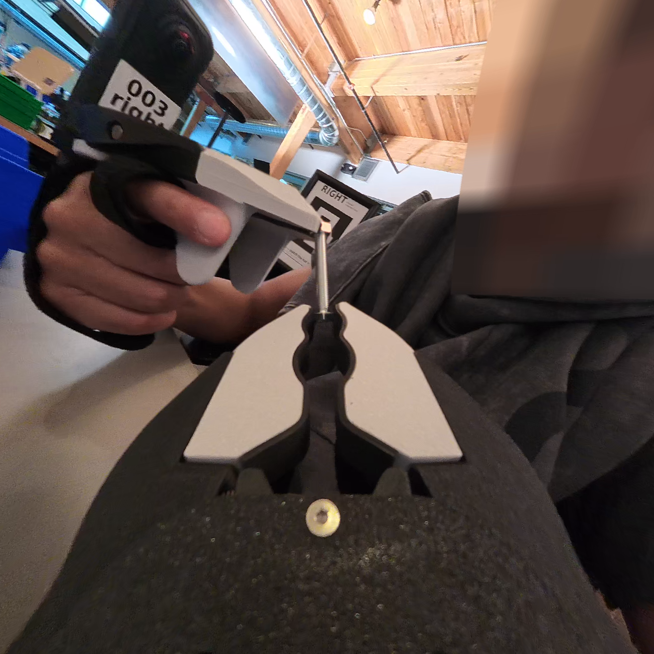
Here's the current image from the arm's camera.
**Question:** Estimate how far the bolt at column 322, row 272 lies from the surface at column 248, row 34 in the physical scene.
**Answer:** I'd say 474.2 centimeters.

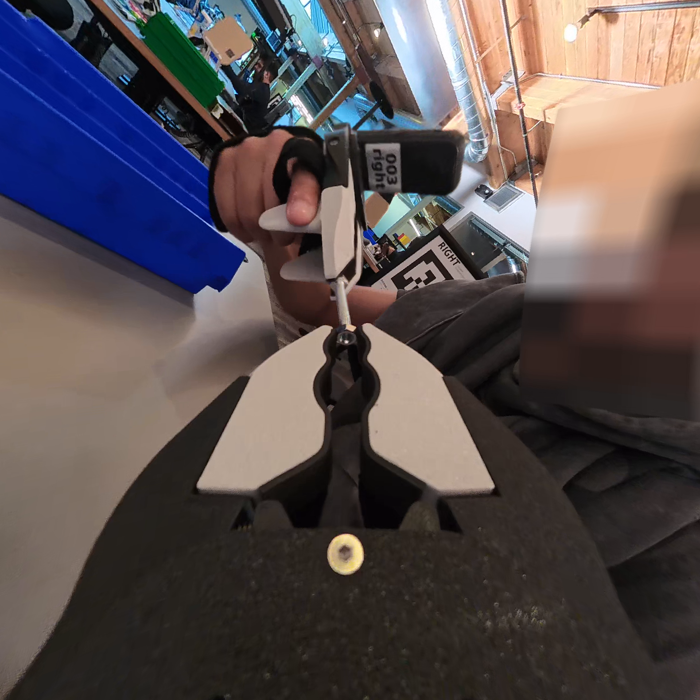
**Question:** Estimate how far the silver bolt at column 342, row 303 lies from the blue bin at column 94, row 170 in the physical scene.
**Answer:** I'd say 30.1 centimeters.

